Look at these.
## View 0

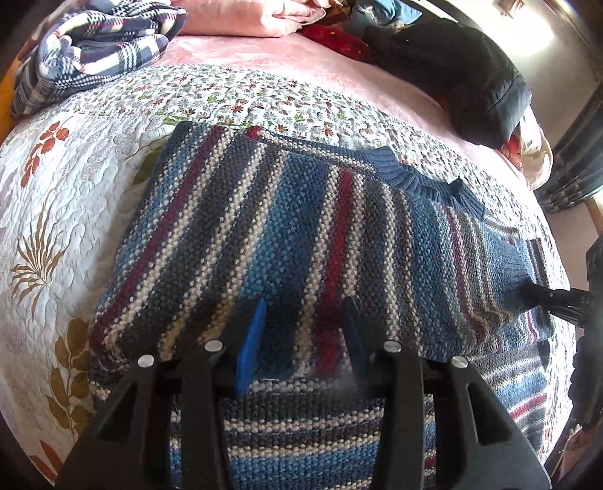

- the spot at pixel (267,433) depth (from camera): 3.6 inches.
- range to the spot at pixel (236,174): 6.1 inches.
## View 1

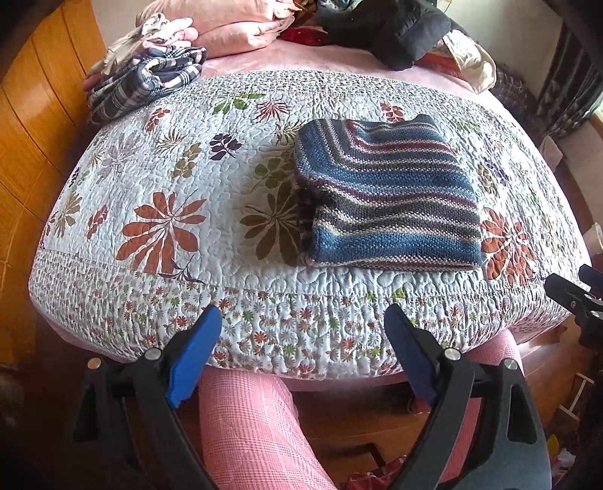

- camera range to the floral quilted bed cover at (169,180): 14.4 inches.
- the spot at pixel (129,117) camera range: 19.3 inches.
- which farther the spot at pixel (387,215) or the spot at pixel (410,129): The spot at pixel (410,129).
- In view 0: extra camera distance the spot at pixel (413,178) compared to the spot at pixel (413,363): 5.9 inches.
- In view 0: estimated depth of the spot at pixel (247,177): 6.1 inches.
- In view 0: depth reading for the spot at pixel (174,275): 4.4 inches.
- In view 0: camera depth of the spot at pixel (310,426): 3.9 inches.
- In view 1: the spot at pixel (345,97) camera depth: 18.3 inches.
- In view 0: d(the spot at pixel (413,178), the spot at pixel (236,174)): 6.9 inches.
